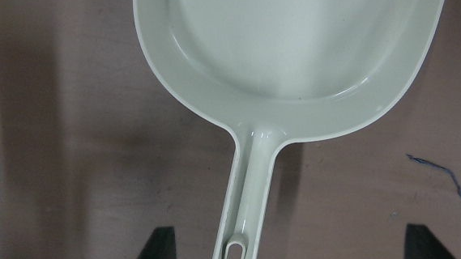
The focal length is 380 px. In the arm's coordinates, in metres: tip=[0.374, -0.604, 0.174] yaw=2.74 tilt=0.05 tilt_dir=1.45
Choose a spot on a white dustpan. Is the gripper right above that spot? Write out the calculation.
White dustpan: at (287, 22)
Spot straight below the gripper: (275, 156)
Offset right in the image ≈ 0.014 m
Offset up in the image ≈ 0.096 m
Image right, in the arm's axes = (cos(yaw), sin(yaw)) = (cos(2.74), sin(2.74)) = (-0.920, 0.391)
Image up, in the arm's axes = (-sin(yaw), cos(yaw)) = (-0.391, -0.920)
Move = offset right * image right + offset up * image up = 0.014 * (-0.920, 0.391) + 0.096 * (-0.391, -0.920) = (-0.050, -0.083) m
Target = tip + move = (0.374, -0.604) + (-0.050, -0.083) = (0.324, -0.687) m
Length of the move = sqrt((-0.050)^2 + (-0.083)^2) = 0.097 m
Lined up (within 0.02 m)? 0.097 >= 0.02, so no
